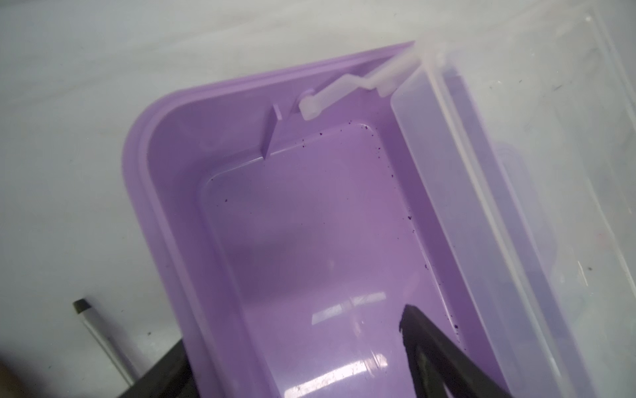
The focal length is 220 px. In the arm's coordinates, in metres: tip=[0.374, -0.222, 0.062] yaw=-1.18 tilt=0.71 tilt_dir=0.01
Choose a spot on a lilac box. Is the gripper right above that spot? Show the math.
Lilac box: pixel (310, 224)
Spot straight below the gripper: (290, 296)
Offset right in the image ≈ 0.013 m
Offset up in the image ≈ 0.041 m
Image right, in the arm's axes = (cos(yaw), sin(yaw)) = (cos(-1.18), sin(-1.18)) = (0.381, -0.925)
Image up, in the arm's axes = (-sin(yaw), cos(yaw)) = (0.925, 0.381)
Move = offset right * image right + offset up * image up = 0.013 * (0.381, -0.925) + 0.041 * (0.925, 0.381) = (0.043, 0.004) m
New position = tip + move = (0.374, -0.222) + (0.043, 0.004) = (0.417, -0.218) m
Length of the move = sqrt(0.043^2 + 0.004^2) = 0.043 m
Lined up (within 0.02 m)? 0.043 >= 0.02, so no
